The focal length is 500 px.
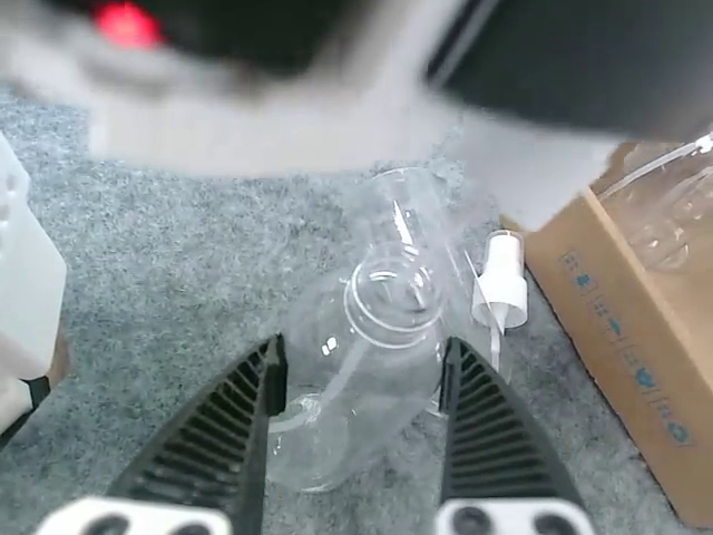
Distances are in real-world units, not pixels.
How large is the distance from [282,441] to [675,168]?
17.7 cm

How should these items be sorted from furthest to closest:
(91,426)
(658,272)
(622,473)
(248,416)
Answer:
(658,272)
(622,473)
(91,426)
(248,416)

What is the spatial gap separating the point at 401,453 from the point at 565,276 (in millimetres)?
104

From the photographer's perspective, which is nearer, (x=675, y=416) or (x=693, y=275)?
(x=675, y=416)

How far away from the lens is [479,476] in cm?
8.6

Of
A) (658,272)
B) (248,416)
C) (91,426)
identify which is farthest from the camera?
(658,272)

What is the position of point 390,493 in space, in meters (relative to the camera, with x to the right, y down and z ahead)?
(0.008, 0.083, 0.187)

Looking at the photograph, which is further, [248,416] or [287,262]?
[287,262]

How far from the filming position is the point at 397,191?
242 millimetres

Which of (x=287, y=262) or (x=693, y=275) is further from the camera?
(x=693, y=275)

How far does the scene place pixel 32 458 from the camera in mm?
167

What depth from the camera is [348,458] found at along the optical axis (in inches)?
7.19

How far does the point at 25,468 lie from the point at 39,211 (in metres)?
0.10

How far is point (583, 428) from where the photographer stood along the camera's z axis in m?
0.22

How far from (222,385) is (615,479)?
0.18 meters

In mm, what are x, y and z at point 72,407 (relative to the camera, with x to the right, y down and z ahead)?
(-103, 49, 176)

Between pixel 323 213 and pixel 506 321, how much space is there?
97mm

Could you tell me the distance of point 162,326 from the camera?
0.20m

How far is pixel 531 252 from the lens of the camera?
0.24 metres

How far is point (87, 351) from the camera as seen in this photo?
0.18 metres

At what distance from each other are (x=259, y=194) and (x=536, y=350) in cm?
14.6

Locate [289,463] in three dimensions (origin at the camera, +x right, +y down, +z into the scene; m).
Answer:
(-0.028, 0.069, 0.178)

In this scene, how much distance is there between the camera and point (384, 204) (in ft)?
0.79
